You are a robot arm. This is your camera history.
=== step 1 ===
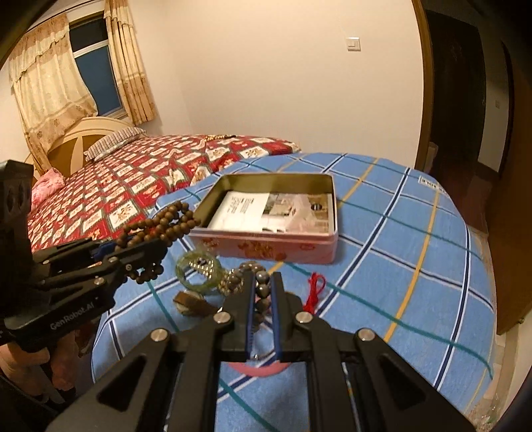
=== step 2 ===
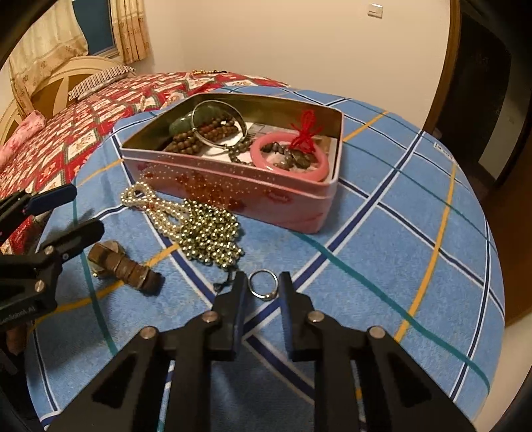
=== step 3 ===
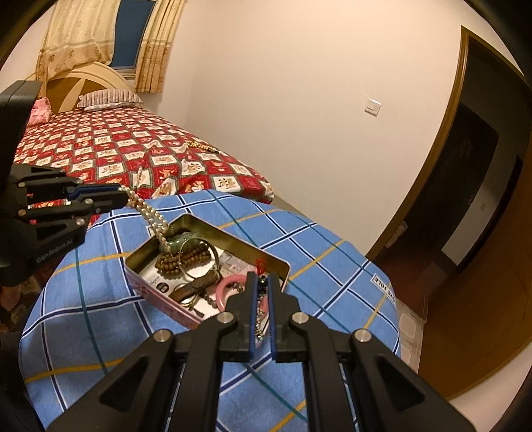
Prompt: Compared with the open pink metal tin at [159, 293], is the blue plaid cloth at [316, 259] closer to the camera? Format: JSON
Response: {"value": false}

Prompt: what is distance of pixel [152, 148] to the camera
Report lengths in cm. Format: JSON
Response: {"value_cm": 58.3}

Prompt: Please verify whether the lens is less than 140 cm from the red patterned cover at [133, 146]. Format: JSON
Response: {"value": true}

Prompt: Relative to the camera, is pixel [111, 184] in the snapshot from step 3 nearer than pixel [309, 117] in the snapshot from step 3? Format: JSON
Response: {"value": true}

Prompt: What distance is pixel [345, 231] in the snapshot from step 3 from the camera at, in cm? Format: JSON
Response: {"value_cm": 135.4}

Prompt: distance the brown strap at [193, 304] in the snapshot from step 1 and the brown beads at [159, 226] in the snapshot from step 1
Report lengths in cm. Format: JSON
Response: {"value_cm": 10.1}

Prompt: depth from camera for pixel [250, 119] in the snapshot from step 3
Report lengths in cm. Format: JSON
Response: {"value_cm": 155.7}

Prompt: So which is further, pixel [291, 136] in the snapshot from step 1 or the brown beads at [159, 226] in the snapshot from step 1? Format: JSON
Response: {"value": "pixel [291, 136] in the snapshot from step 1"}

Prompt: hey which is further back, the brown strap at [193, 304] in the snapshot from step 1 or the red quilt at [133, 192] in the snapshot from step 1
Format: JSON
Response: {"value": "red quilt"}

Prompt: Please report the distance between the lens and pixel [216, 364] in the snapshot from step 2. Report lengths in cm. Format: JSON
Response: {"value_cm": 9.1}

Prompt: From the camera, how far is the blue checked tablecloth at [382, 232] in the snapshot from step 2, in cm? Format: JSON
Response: {"value_cm": 14.4}

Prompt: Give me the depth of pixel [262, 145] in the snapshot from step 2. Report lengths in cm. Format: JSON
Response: {"value_cm": 19.1}

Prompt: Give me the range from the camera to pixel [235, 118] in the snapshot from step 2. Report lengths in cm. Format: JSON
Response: {"value_cm": 22.2}

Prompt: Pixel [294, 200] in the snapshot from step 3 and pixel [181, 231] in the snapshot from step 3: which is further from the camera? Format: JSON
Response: {"value": "pixel [294, 200] in the snapshot from step 3"}

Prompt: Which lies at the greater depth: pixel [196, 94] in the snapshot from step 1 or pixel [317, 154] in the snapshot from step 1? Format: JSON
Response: {"value": "pixel [196, 94] in the snapshot from step 1"}

